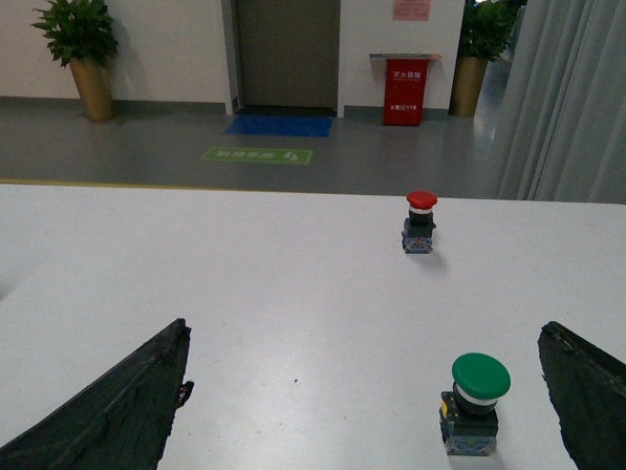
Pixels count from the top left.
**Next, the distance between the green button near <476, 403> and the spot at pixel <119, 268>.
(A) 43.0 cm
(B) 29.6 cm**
A

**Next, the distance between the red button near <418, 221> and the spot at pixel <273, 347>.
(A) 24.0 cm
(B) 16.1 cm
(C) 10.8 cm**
A

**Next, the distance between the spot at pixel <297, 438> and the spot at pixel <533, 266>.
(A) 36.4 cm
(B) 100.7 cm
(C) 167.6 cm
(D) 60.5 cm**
A

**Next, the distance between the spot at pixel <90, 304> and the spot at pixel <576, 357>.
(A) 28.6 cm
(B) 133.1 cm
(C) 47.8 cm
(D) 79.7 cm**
C

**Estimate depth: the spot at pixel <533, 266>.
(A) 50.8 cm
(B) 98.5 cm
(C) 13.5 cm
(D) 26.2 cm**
A

